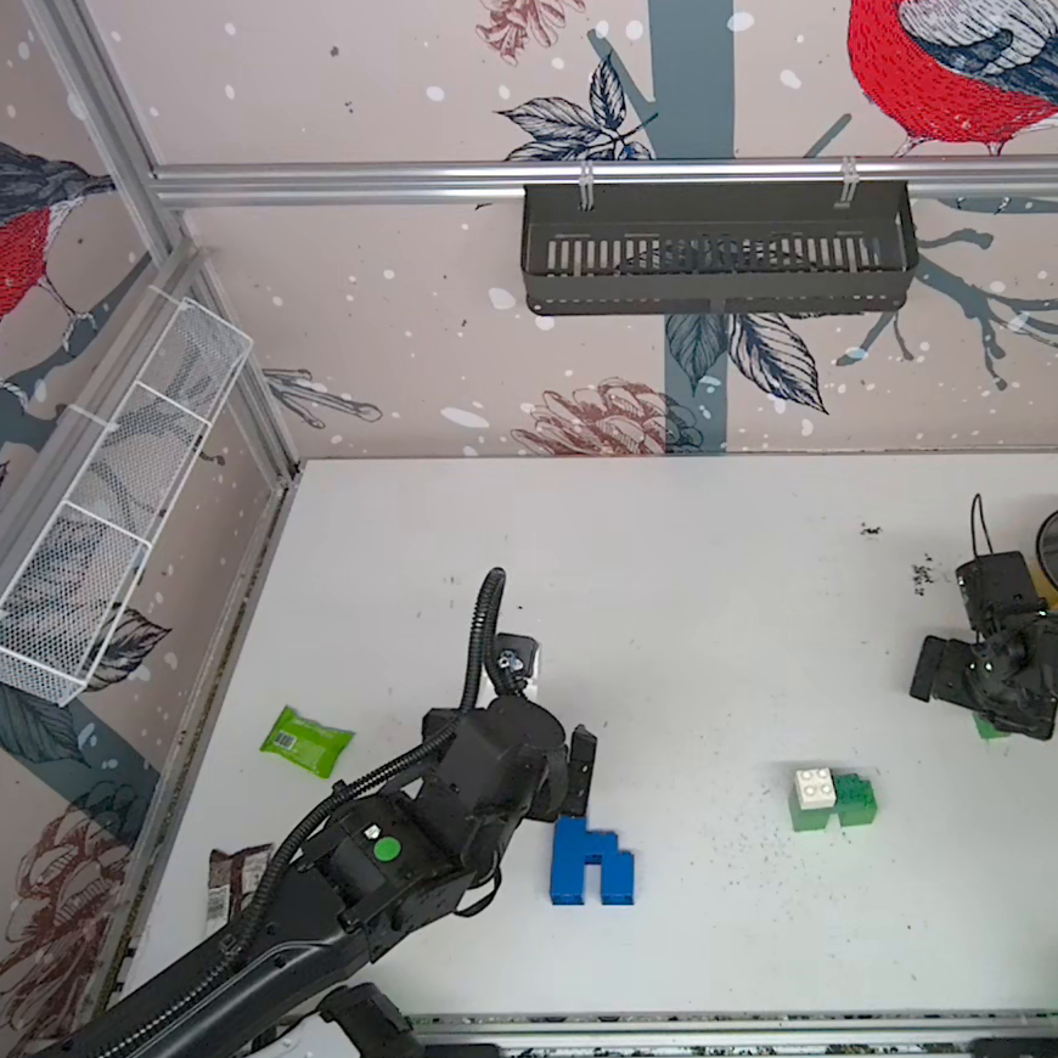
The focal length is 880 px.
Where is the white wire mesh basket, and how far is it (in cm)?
(44, 639), 72.9 cm
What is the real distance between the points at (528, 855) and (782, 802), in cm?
26.4
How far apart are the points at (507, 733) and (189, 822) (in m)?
0.55
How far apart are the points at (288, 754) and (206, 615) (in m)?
0.29
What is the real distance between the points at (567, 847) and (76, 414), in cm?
59.9
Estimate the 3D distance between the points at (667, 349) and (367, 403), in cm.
41.7
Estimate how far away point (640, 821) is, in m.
0.91
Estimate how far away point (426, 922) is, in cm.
54.3
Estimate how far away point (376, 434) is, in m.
1.24
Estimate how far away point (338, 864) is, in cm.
53.3
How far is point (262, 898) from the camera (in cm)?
49.5
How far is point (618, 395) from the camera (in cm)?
120.6
